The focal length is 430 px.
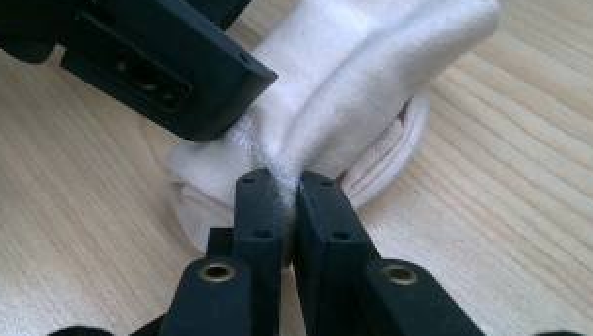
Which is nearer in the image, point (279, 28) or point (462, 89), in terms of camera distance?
point (279, 28)

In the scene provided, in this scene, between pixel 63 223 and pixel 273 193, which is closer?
pixel 273 193

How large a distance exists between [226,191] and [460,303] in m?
0.068

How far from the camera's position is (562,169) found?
141 mm

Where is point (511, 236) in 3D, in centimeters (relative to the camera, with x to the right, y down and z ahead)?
(6.0, 2.0, 12.6)

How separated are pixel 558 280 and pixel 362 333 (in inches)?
3.01

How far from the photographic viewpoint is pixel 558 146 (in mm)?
147

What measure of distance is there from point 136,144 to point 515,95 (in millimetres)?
130

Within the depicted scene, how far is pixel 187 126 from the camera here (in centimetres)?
8.4

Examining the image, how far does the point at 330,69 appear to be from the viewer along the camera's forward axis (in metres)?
0.099

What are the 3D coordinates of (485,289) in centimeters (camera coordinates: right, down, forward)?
(4.9, 3.2, 11.6)

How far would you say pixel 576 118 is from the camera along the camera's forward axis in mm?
154

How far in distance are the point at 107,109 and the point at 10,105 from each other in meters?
0.034

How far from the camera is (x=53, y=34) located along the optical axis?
2.45 inches

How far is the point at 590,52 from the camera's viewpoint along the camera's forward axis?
0.174 metres

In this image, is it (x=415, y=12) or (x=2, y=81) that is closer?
(x=415, y=12)

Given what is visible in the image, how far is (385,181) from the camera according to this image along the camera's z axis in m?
0.112
